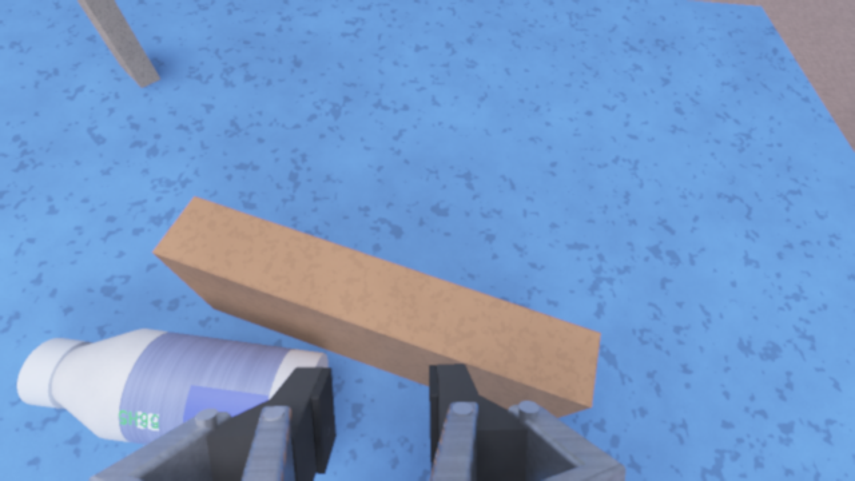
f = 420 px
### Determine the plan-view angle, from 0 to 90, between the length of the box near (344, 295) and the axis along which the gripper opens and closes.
19°

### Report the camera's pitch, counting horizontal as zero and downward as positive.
61°

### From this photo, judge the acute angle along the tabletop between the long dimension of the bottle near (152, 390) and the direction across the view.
7°

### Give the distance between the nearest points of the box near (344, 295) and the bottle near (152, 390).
0.7 cm

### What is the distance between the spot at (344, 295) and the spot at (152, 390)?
8.8 cm

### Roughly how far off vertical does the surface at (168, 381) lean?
89°

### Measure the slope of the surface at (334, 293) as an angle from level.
0°

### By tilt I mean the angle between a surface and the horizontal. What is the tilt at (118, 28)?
90°

